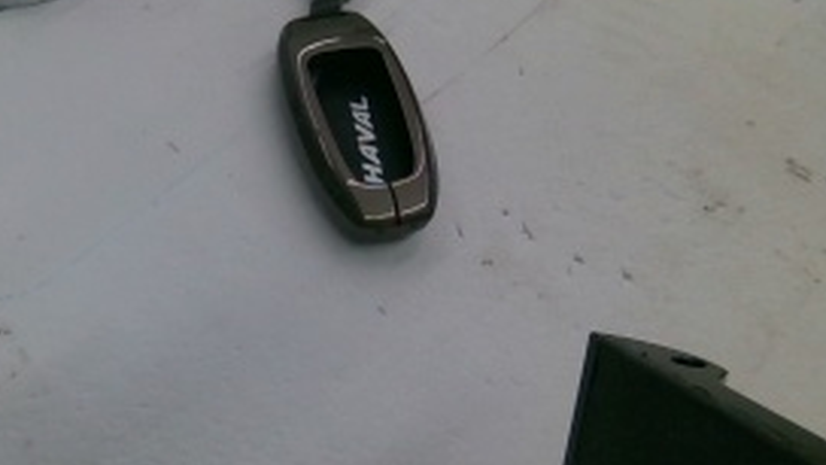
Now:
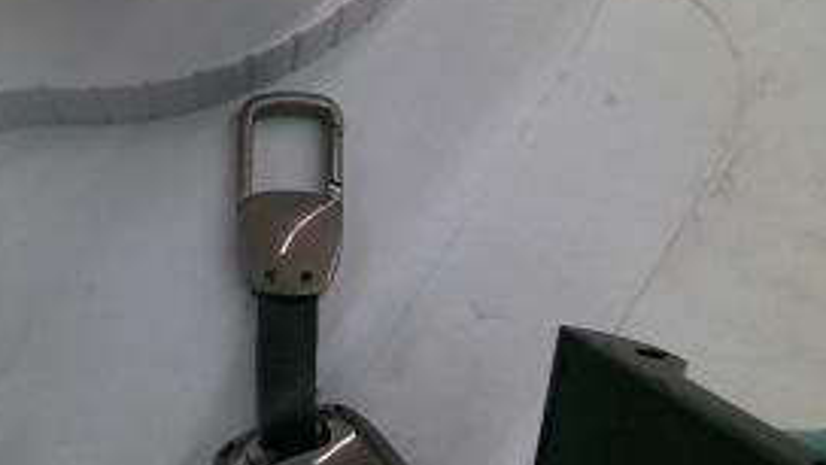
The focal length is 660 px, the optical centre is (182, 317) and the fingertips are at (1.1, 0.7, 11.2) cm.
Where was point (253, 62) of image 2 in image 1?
out of view
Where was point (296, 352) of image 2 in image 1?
[333, 0]
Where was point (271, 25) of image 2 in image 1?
out of view
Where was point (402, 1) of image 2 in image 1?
out of view
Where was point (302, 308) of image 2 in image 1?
out of view
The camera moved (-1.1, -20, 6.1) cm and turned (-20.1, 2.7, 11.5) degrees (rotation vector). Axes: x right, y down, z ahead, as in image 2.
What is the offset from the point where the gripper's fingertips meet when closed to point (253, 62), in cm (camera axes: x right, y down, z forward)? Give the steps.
Match in image 1: out of view, so can't triangulate
Estimated depth ~ 13.3 cm
Right of the camera = (x - centre x) * depth / focal length = (253 - 182) * 13.3 / 660 = 1.4 cm
Down from the camera = (y - centre y) * depth / focal length = (62 - 317) * 13.3 / 660 = -5.1 cm
From the fingertips = (right, down, depth) - fingertips = (1.4, -5.1, 13.3) - (1.1, 0.7, 11.2) = (0.3, -5.8, 2.1) cm
Would closing now pinch that exact spot? no
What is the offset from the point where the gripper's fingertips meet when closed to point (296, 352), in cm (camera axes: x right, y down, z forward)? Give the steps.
Match in image 1: (333, 0)
Lens distortion: small
Corrected for the turn = (333, 0) rotated by (20.1, -2.7, -11.5) degrees = (228, -386)
Parallax in y = -386 - 352 = -738 px
Pixels from centre = -386 - 317 = -703 px
Depth = (focal length * move down - pixels from centre * move ahead) / parallax = (660 * (-20) - (-703) * 6.1) / (-738) = (-13200 - (-4288.3)) / (-738) = -8911.7 / (-738) = 12.1 cm
Right of the camera = (x - centre x) * depth / focal length = (296 - 182) * 12.1 / 660 = 2.1 cm
Down from the camera = (y - centre y) * depth / focal length = (352 - 317) * 12.1 / 660 = 0.6 cm
From the fingertips = (right, down, depth) - fingertips = (2.1, 0.6, 12.1) - (1.1, 0.7, 11.2) = (1.0, -0.1, 0.9) cm
Would closing now pinch that exact spot? maybe
